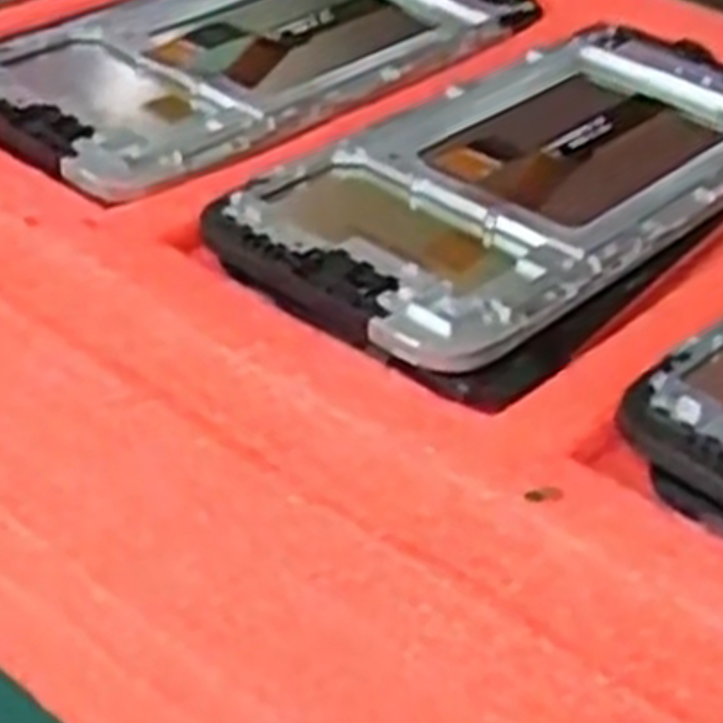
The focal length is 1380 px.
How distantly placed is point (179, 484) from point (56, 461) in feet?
0.17

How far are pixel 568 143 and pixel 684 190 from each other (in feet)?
0.11

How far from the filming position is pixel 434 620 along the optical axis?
0.814ft

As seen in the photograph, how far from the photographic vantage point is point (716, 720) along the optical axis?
0.686ft

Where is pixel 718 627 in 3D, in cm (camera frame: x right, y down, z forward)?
(5.2, 3.9, 20.0)

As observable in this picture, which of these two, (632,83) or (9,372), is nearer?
(9,372)

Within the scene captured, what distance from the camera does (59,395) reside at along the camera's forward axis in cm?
30.8

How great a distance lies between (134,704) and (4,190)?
0.14 m

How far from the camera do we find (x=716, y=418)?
23.6 cm

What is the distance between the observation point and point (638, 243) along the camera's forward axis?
28.8cm

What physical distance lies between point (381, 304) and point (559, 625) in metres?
0.07

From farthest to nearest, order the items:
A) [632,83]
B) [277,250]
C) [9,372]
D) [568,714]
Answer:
[632,83] > [9,372] > [277,250] > [568,714]

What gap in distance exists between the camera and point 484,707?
0.25 m

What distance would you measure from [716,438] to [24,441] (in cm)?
17.6

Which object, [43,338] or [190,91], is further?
[190,91]

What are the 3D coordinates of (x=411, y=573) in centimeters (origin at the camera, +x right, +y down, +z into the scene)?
(0.9, 3.8, 24.6)

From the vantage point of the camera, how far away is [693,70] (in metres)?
0.36

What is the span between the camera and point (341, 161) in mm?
310

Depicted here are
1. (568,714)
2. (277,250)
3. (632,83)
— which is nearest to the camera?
(568,714)

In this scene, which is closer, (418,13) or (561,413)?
(561,413)

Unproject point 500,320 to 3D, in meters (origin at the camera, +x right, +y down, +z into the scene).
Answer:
(0.026, -0.008, 0.260)

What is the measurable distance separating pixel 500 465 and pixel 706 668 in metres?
0.05

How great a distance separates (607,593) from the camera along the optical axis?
21.2cm
